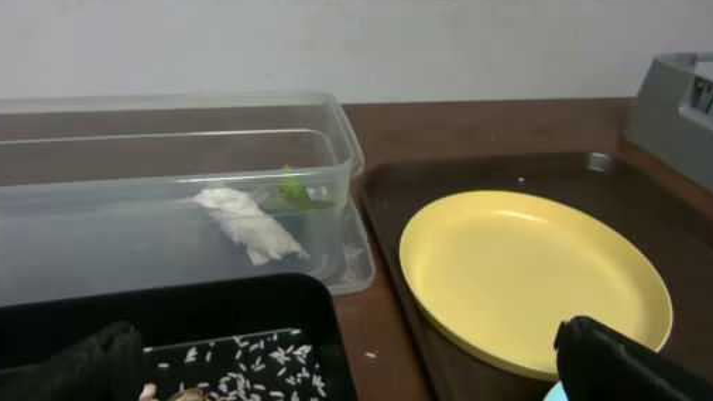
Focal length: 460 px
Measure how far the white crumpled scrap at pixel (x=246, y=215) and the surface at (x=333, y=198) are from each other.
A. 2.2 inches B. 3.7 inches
A
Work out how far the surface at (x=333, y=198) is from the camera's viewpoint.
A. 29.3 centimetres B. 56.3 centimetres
A
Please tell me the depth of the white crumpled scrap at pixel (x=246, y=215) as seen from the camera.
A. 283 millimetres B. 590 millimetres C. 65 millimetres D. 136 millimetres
A
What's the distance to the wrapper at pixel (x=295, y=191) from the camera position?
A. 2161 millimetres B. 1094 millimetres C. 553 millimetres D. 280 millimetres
D
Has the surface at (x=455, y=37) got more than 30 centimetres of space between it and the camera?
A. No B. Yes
B
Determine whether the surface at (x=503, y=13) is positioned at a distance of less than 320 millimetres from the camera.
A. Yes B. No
B
